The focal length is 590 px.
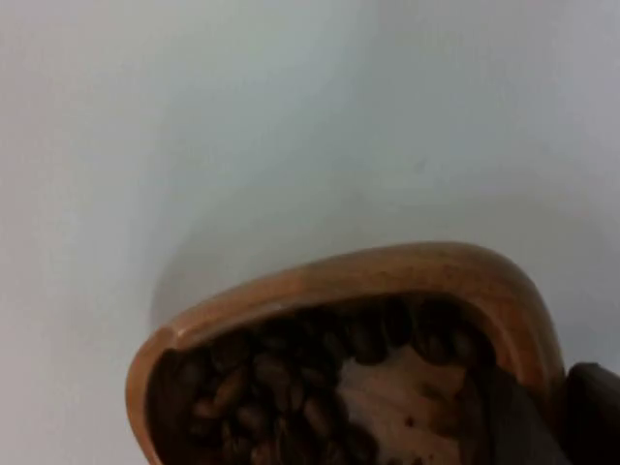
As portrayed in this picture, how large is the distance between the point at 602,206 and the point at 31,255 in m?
0.156

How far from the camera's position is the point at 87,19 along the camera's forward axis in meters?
0.154

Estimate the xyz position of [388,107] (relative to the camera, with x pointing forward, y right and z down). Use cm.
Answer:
(15.7, 2.1, -3.8)

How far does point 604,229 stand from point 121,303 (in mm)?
134

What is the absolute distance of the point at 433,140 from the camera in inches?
6.25

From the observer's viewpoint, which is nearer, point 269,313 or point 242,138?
point 269,313

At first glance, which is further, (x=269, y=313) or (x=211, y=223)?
(x=211, y=223)

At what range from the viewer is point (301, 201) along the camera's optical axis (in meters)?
0.161

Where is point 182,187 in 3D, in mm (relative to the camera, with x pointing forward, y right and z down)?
(160, -34, -17)

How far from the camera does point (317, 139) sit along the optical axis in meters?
0.159

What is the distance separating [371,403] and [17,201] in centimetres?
10.8

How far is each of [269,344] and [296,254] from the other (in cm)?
3.6

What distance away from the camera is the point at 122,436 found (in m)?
0.170

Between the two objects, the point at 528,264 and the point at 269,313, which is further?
the point at 528,264

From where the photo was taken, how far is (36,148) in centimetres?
15.9

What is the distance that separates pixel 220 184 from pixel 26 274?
2.32 inches

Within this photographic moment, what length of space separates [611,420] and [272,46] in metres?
0.116

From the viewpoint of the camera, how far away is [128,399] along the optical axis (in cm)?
13.2

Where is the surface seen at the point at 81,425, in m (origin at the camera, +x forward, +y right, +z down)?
(0.169, -0.064, 0.050)

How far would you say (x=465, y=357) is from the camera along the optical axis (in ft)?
0.407

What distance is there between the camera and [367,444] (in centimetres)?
13.6
